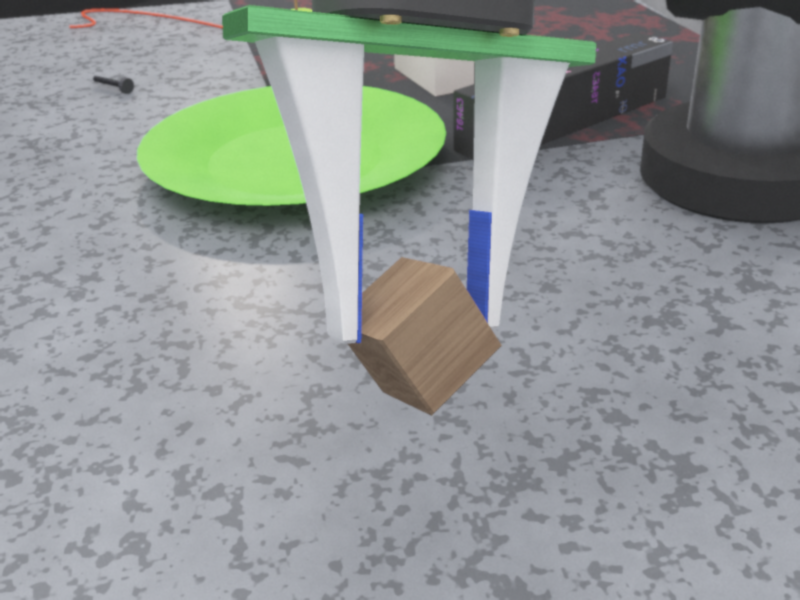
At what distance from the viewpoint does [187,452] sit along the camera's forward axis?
40.6 cm

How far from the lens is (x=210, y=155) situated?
0.671 meters

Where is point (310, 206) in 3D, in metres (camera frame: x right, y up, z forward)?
(-0.022, 0.023, 0.223)

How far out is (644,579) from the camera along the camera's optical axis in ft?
1.109

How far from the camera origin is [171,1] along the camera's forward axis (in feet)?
14.965

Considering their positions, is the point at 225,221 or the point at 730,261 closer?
the point at 730,261

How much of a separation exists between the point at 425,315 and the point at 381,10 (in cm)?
7.3

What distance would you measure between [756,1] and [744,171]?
0.320 feet

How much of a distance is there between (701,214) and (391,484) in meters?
0.303

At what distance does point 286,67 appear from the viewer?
0.205 metres

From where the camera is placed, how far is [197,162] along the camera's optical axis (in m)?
0.655

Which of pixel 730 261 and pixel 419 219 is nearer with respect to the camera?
pixel 730 261

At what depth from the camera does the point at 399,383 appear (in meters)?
0.234

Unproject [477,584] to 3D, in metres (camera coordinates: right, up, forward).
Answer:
(0.029, -0.106, 0.339)

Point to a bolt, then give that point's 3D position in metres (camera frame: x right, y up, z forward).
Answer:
(122, 85), at (-0.242, 0.187, 0.794)

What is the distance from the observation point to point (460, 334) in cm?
23.2

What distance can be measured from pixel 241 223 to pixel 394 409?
0.216 meters

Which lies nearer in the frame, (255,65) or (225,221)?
(225,221)
